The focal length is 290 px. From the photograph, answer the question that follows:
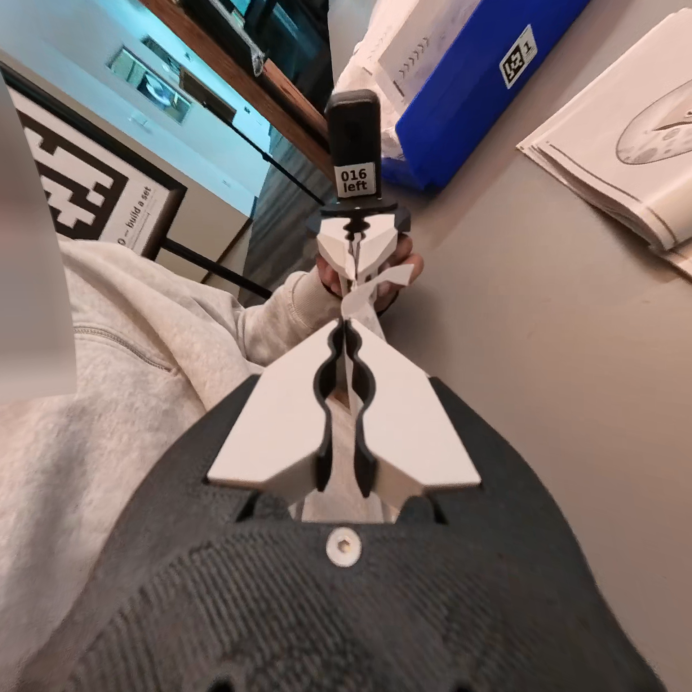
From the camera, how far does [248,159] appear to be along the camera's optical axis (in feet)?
14.346

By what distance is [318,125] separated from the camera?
1.581 meters

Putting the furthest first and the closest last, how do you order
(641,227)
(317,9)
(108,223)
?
(317,9), (108,223), (641,227)

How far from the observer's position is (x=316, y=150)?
1.668m

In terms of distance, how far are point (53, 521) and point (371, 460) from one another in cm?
22.6

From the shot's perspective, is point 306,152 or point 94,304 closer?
point 94,304

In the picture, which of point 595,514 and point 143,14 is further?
point 143,14

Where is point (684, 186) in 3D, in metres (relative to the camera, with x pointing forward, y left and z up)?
(0.167, -0.195, 0.092)

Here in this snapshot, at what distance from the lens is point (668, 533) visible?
0.482 ft

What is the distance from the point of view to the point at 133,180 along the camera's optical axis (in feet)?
1.798

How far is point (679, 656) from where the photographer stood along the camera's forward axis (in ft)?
0.434

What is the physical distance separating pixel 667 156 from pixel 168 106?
5161 millimetres

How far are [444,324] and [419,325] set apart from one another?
30 mm

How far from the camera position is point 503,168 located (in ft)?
0.999

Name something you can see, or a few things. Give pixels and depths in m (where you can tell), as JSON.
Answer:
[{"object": "framed marker sign", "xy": [93, 202], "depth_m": 0.513}, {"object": "bin", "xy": [468, 93], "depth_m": 0.301}, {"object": "table", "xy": [543, 355], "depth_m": 0.216}, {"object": "bag", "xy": [348, 374]}]

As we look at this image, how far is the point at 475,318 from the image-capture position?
10.49 inches

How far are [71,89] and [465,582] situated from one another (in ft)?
15.346

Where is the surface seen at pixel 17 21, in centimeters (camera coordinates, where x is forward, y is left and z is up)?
(271.7, 307.4, 304.0)
